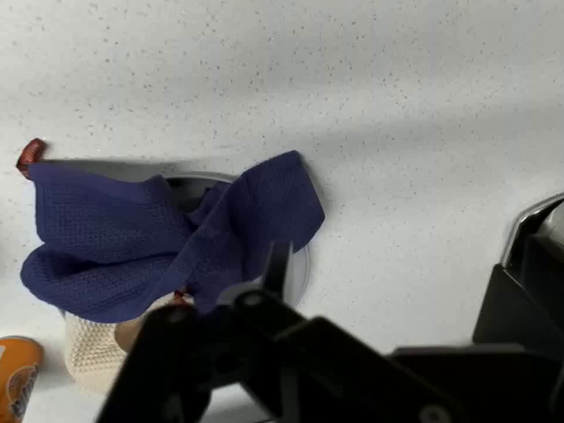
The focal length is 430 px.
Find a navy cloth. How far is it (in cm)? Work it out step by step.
Position in the image: (128, 250)
Opposite edges: (44, 244), (315, 232)
Size in pixels = √((315 - 44)² + (244 - 232)²) = 271 px
True size ≈ 24.9 cm
Distance from the camera = focal length · true size / size in pixels = 430 · 24.9 / 271 = 39.5 cm
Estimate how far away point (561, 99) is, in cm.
49.5
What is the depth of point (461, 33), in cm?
41.9
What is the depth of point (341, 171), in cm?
46.7
